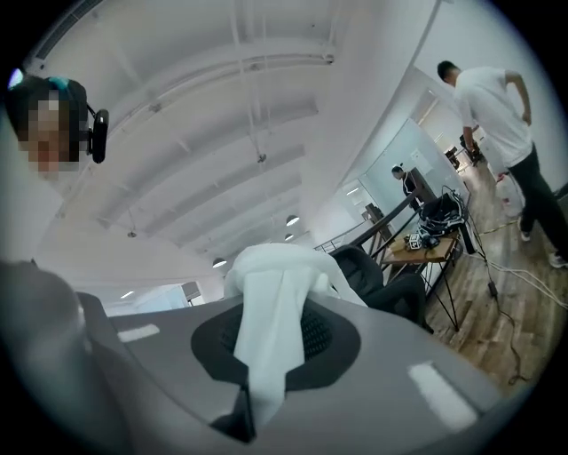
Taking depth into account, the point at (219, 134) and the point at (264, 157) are 3.3 feet apart.
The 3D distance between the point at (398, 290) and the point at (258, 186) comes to 14.3 feet.
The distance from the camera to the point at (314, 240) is 27.0 feet.
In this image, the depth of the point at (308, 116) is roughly 8.1 feet.
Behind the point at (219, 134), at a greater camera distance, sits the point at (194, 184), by 2.4 feet.
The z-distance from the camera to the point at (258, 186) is 13.9 feet.
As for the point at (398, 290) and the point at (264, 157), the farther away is the point at (264, 157).
